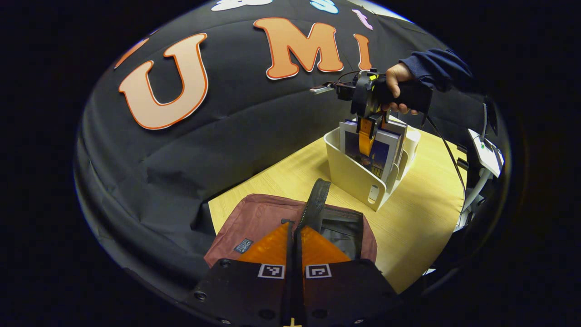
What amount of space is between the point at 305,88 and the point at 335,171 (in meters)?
0.363

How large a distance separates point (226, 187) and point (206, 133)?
0.960 feet

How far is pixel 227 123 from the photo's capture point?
406 millimetres

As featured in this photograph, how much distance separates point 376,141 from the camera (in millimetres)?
284

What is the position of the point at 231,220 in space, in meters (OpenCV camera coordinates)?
(-0.157, 0.162, 0.346)

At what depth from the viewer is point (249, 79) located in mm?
343

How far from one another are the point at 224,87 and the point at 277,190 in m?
0.444

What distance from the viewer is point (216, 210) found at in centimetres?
53.1

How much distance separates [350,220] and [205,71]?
1.913ft

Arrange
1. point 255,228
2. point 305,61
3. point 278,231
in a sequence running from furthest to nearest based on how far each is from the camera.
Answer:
point 305,61, point 255,228, point 278,231

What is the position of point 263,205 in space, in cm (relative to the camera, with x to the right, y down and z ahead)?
(-6.8, 11.5, 37.1)

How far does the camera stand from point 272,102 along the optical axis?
0.441 metres

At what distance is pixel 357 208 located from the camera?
39.5 centimetres

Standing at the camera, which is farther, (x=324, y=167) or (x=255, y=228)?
(x=324, y=167)

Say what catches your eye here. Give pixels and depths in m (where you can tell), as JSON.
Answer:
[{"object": "white bookshelf box", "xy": [358, 179], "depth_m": 0.375}, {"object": "wooden table", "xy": [417, 213]}, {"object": "maroon schoolbag", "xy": [258, 218], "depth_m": 0.344}, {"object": "upright blue-covered book", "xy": [379, 152], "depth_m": 0.295}]

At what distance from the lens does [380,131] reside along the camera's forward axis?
266 millimetres

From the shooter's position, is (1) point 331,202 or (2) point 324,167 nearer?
(1) point 331,202

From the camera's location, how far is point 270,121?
19.23 inches
